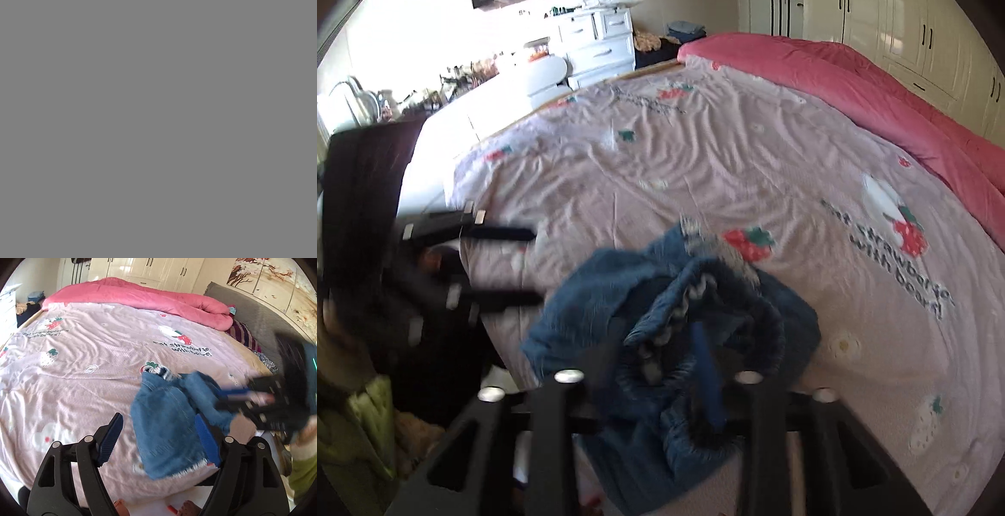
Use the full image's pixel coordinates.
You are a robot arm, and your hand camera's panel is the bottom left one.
viewer distance to pixel x=136, y=464: 16 cm
d(the striped pillow @ x=243, y=335, the rolled pink quilt @ x=158, y=303): 90 cm
camera-to-grey headboard @ x=247, y=317 distance: 110 cm
the striped pillow @ x=243, y=335 depth value: 93 cm
the rolled pink quilt @ x=158, y=303 depth value: 64 cm
closest between the pink strawberry-print bedsheet @ x=89, y=377 and pixel x=180, y=437: pixel x=180, y=437
